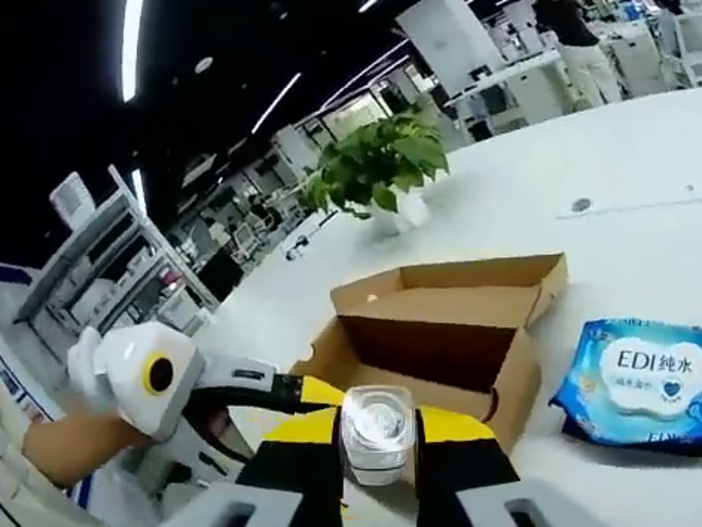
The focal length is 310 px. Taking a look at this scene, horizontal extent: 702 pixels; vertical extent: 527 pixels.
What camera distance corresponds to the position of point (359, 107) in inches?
226.20

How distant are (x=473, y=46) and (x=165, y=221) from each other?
6.734 metres

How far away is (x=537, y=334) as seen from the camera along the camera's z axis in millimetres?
310

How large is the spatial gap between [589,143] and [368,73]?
6046mm

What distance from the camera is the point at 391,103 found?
5638 mm

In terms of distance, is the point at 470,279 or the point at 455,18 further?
the point at 455,18

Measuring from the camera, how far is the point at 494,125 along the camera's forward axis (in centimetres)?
352.5

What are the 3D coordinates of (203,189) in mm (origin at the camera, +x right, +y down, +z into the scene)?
(-3192, -1579, 6081)

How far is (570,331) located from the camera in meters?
0.280

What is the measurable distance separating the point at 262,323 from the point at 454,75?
5.234m

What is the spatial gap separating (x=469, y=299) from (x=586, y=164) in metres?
0.434

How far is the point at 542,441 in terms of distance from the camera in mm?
212

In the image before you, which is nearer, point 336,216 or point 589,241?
point 589,241

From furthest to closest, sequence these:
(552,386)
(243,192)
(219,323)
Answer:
1. (243,192)
2. (219,323)
3. (552,386)

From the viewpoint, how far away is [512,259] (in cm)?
37.6

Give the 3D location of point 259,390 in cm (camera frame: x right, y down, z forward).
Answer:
(-6.6, 8.9, 20.2)

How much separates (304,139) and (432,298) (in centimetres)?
633.8

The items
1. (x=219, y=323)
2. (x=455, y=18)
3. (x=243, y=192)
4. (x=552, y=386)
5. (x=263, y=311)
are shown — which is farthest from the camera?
(x=243, y=192)

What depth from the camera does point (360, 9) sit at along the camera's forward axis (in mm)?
3321

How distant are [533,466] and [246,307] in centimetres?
118.4

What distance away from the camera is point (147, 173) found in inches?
161.52

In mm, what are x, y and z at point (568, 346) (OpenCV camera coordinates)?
(232, 88, 269)
